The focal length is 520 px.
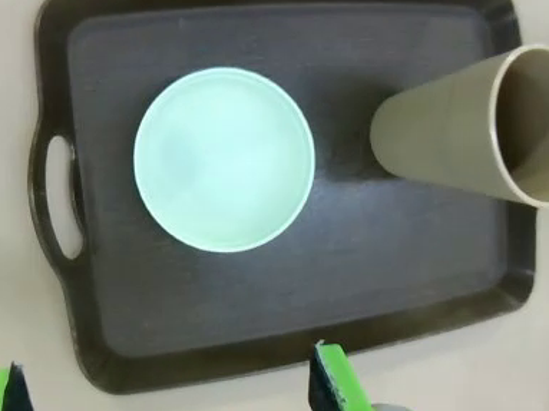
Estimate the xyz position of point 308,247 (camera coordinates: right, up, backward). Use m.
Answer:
(0.027, -0.032, -0.396)

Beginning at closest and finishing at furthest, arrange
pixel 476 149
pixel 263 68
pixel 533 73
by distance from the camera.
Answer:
1. pixel 476 149
2. pixel 533 73
3. pixel 263 68

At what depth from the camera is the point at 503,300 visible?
17.16 inches

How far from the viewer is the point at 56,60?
0.329 m

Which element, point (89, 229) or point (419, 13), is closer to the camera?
point (89, 229)

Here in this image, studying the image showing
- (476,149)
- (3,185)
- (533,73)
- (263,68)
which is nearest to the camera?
(476,149)

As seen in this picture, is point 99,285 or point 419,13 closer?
point 99,285

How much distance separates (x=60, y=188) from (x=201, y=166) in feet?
0.331

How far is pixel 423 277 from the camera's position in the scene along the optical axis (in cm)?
42.7

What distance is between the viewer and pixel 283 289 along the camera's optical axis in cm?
39.4

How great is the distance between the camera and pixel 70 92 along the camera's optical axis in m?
0.341

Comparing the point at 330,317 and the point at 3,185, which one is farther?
the point at 330,317

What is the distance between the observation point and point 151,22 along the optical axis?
0.353 metres

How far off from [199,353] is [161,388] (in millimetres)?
42

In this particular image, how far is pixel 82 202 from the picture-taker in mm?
350

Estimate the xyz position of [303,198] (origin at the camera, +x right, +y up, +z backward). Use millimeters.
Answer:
(19, 5, -335)

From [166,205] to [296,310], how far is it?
13.1cm

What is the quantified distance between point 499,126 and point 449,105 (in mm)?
89

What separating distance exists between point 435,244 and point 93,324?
11.05 inches

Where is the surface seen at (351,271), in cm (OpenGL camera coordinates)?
(6.2, -5.2, -40.8)

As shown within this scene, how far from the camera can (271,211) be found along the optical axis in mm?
346

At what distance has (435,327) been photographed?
0.409 meters

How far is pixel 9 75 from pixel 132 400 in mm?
264
